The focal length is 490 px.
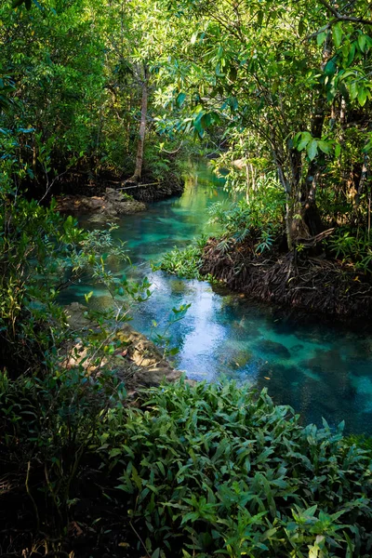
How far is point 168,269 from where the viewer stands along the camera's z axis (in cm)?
869

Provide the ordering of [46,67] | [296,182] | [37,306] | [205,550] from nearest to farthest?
[205,550] → [37,306] → [296,182] → [46,67]

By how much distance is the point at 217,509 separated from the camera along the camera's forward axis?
252cm

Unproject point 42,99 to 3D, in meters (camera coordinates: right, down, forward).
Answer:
(-3.16, -3.94, 10.72)

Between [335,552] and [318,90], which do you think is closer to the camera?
[335,552]

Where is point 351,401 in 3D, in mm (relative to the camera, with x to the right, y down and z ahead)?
(1719, 1274, 5070)

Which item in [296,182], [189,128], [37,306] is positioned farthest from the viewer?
[296,182]

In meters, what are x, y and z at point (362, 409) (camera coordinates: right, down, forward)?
(1.78, 1.32, 4.93)

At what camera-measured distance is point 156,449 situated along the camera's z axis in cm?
296

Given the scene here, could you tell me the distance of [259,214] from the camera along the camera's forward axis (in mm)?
8461

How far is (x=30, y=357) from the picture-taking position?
372 cm

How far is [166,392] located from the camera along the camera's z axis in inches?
141

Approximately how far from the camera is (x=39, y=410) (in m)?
2.86

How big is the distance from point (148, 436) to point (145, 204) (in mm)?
12030

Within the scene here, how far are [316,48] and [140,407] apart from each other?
5731 mm

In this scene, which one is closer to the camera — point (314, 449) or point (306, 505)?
point (306, 505)

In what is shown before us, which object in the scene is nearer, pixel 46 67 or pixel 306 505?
pixel 306 505

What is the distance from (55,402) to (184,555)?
1.01 meters

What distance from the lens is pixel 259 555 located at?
2.28 meters

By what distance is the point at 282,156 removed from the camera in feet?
23.9

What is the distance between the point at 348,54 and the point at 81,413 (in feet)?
9.77

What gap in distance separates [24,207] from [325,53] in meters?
4.69

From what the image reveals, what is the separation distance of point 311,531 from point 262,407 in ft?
4.48
